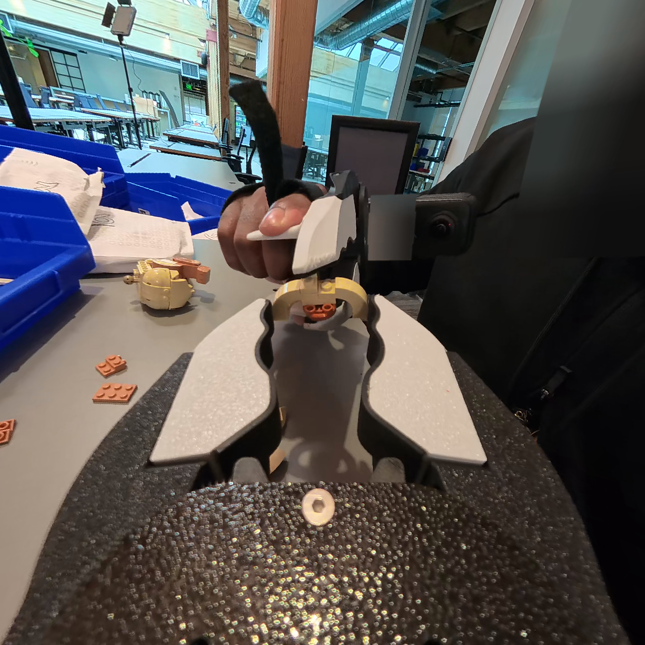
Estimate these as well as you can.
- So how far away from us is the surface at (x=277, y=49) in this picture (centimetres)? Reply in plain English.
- 122.6 cm from the camera.
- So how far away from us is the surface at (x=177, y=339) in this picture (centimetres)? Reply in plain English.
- 27.5 cm from the camera.
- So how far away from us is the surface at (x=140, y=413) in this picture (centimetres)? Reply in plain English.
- 7.0 cm from the camera.
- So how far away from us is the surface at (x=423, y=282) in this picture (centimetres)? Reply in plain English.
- 41.6 cm from the camera.
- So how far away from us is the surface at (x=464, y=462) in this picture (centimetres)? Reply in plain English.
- 6.0 cm from the camera.
